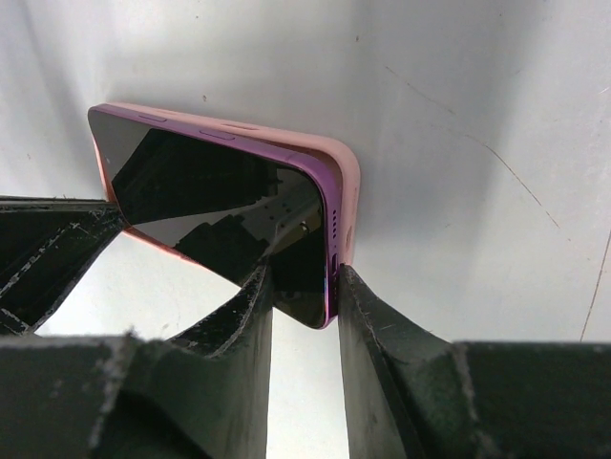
What's the range from the camera to the spot at pixel (564, 118)? Use a full sentence.
=> From where the picture was taken, the spot at pixel (564, 118) is about 0.109 m away.
Where along the depth axis is the spot at pixel (514, 229), counting from the camera? Use a full sentence.
=> The distance between the camera and the spot at pixel (514, 229) comes out to 0.126 m.
Quick check: how far is the spot at pixel (511, 266) from the spot at pixel (564, 118)? Use a full sentence.
=> The direct distance between the spot at pixel (511, 266) and the spot at pixel (564, 118) works out to 0.051 m.
